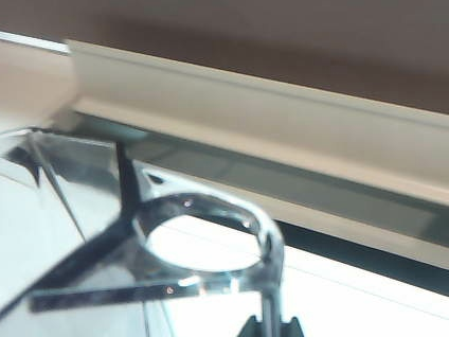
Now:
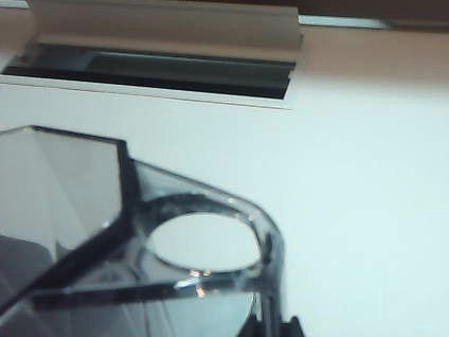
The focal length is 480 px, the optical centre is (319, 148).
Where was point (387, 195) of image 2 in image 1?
out of view
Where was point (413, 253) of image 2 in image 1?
out of view
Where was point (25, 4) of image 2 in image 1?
[67, 50]
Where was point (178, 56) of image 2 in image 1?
[275, 168]
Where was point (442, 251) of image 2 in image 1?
out of view
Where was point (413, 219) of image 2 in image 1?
out of view
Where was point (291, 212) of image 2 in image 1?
out of view
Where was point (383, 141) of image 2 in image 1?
out of view
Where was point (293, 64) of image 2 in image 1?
out of view
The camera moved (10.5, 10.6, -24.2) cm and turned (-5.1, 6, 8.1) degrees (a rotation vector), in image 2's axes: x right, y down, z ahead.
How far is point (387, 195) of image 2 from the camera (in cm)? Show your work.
In image 1: out of view, so can't triangulate
Depth ≈ 44.4 cm
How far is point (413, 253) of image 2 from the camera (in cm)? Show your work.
In image 1: out of view, so can't triangulate
Depth ≈ 40.4 cm
